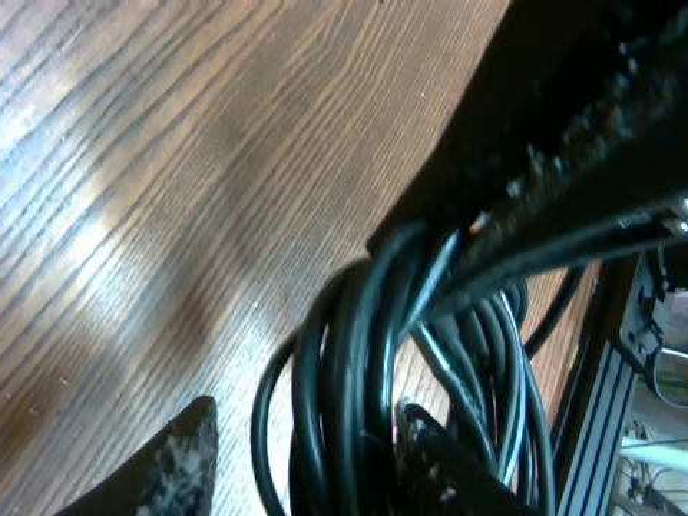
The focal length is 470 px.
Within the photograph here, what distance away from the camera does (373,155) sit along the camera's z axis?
0.816ft

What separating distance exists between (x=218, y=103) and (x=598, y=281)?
321 mm

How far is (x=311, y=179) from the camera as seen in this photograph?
225mm

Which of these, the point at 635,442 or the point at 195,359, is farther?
the point at 635,442

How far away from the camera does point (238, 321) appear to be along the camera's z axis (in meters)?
0.199

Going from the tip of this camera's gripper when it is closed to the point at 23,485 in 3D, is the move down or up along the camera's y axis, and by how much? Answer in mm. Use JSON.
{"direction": "down", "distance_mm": 43}

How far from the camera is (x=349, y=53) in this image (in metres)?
0.241

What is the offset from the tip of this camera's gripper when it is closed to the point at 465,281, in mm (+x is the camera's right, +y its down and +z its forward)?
(34, -29, 9)

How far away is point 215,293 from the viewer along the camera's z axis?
0.634 feet

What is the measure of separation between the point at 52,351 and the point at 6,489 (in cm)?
4.7

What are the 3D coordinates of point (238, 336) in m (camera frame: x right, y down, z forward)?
(-0.046, 0.034, 0.199)

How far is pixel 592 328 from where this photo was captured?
36.3 cm

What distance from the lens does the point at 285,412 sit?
0.213 m

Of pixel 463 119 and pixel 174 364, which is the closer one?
pixel 463 119

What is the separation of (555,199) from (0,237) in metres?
0.165

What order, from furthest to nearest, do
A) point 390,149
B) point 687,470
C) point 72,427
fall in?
1. point 687,470
2. point 390,149
3. point 72,427

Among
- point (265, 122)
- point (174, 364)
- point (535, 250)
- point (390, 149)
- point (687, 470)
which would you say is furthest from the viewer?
point (687, 470)

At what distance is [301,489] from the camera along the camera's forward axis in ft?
0.301

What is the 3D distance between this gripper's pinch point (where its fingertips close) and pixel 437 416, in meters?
0.195

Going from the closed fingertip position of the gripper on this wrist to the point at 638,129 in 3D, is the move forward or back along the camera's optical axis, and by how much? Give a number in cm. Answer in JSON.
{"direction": "back", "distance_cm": 2.1}

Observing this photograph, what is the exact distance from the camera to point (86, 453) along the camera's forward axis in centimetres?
16.1

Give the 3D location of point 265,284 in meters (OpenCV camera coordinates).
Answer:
(-0.035, 0.012, 0.208)

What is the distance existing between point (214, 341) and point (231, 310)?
1.5 cm

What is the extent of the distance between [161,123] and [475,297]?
0.141 metres

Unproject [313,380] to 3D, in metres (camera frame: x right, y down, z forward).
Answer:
(-0.006, 0.025, 0.094)

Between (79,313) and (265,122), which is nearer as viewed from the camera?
(79,313)

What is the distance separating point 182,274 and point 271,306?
0.043 m
